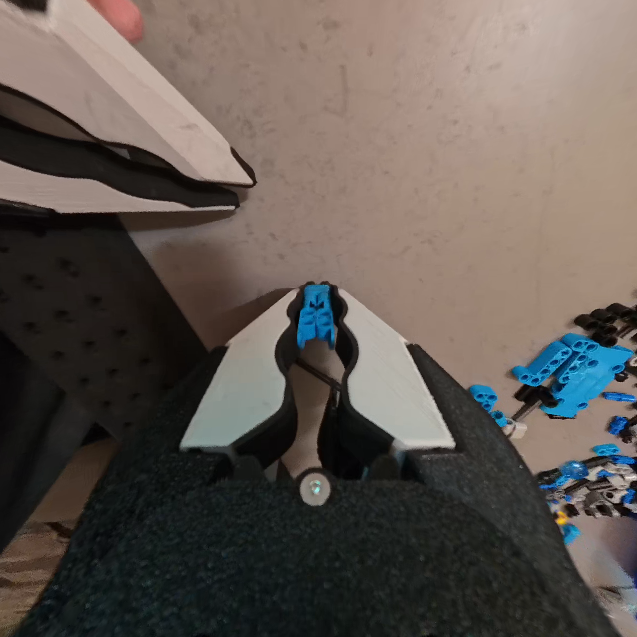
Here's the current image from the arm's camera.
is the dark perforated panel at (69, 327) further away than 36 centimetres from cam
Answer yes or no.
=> no
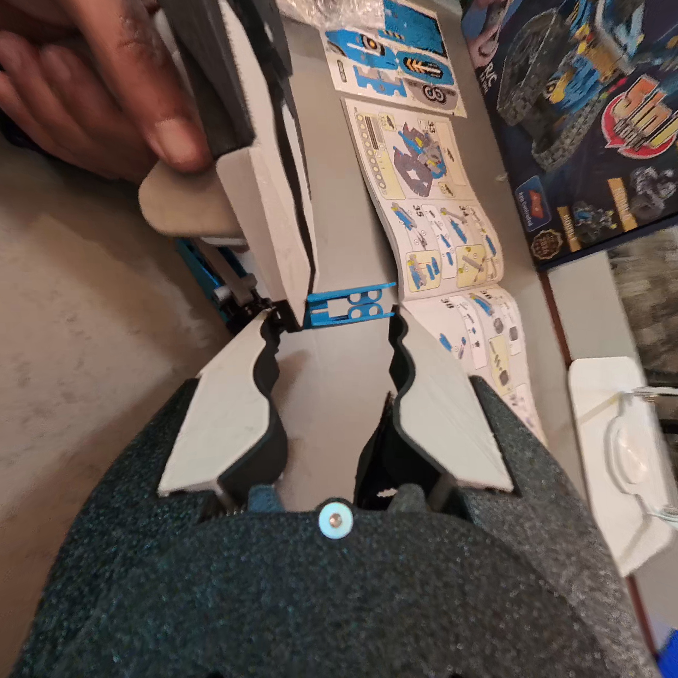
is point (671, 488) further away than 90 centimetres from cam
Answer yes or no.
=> no
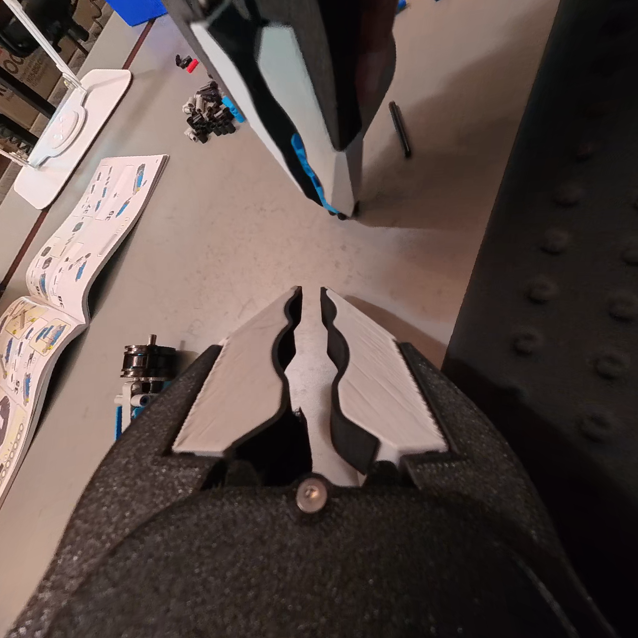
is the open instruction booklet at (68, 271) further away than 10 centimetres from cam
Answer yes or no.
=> yes
